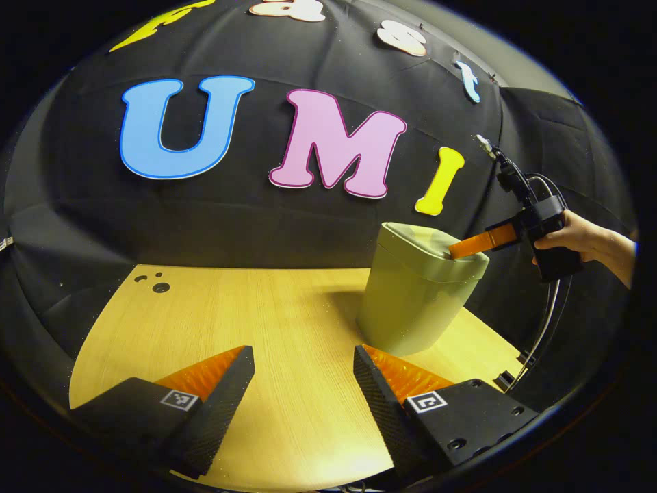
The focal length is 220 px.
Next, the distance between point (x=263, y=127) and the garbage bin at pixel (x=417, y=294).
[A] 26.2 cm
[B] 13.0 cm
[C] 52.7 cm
C
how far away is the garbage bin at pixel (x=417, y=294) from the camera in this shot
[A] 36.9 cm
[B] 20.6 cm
A
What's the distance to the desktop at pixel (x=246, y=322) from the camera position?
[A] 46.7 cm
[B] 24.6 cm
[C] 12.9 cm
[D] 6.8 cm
A
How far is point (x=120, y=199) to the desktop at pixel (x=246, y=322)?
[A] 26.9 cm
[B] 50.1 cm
B
